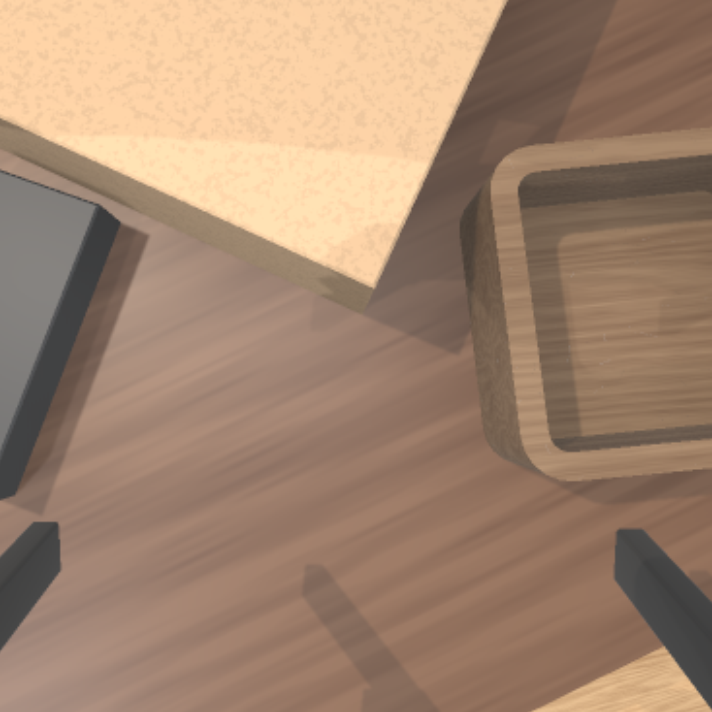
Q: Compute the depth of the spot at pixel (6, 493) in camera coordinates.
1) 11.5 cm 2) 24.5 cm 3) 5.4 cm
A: 2
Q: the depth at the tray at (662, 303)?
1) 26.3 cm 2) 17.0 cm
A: 1
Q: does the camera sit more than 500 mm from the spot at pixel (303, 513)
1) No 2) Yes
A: 1
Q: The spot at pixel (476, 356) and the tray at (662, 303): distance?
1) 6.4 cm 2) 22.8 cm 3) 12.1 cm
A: 1
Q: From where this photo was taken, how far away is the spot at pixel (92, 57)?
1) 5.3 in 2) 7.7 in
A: 2
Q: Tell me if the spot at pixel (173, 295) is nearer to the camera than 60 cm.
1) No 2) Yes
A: 2
